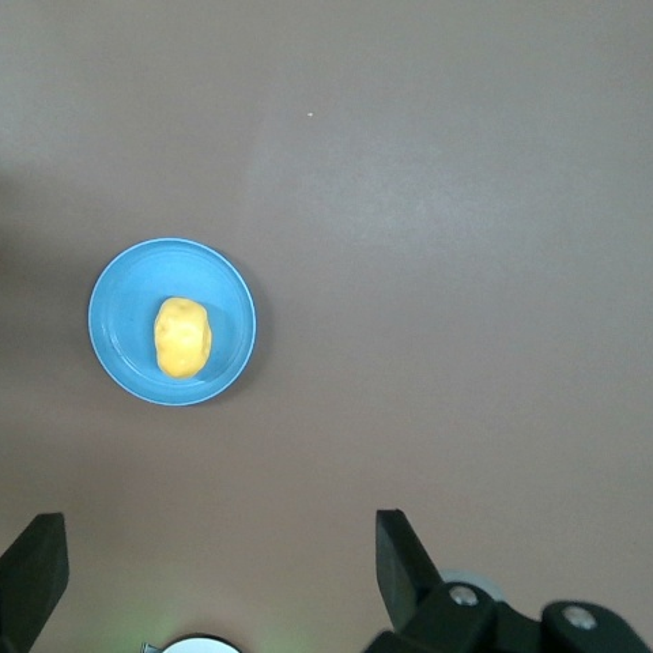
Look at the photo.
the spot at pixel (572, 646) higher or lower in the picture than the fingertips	Lower.
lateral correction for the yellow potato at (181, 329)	Left.
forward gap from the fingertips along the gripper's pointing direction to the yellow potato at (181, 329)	42.3 cm.
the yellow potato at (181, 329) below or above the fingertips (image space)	Above.
